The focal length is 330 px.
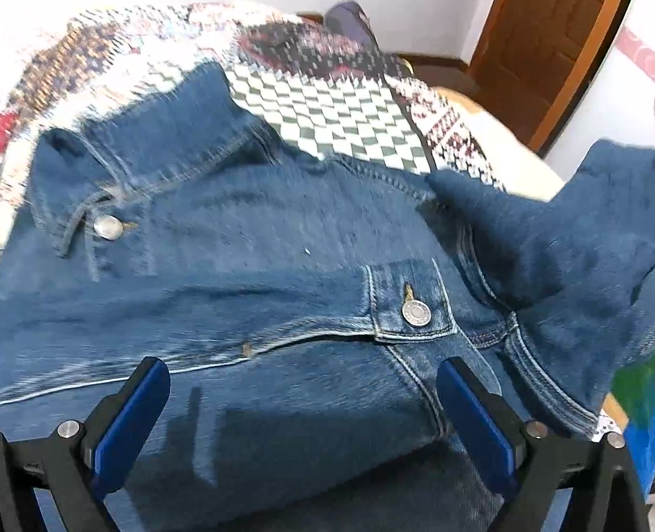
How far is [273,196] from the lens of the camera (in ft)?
0.704

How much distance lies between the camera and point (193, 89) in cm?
20.0

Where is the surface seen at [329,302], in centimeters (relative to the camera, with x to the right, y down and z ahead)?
(0.1, 1.9, 16.9)

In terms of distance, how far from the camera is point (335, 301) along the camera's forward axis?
169mm

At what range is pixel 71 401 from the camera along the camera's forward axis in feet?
0.427

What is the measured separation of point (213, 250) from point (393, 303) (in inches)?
4.38

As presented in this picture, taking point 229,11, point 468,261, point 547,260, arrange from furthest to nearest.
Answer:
point 229,11
point 468,261
point 547,260

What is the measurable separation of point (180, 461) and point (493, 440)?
0.431 feet

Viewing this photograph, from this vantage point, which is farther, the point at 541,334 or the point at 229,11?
the point at 229,11

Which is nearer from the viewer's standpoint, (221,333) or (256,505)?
(256,505)

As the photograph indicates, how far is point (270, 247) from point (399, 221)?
0.313ft

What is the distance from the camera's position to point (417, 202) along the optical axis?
246 mm

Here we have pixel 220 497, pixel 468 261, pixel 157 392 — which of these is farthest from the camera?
pixel 468 261

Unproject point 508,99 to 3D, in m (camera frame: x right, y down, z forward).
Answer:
(1.052, -0.943, 1.475)

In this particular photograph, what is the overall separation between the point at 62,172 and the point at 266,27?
1.317 ft

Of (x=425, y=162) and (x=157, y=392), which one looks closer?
(x=157, y=392)

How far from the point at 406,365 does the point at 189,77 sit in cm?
24.5

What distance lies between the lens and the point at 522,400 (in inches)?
6.17

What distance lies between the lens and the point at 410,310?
0.164 metres

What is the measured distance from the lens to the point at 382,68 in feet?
1.217

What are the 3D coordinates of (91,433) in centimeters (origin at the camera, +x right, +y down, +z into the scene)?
(-5.8, 4.2, 5.7)

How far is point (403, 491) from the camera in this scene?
0.120 metres

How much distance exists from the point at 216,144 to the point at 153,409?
0.177 meters
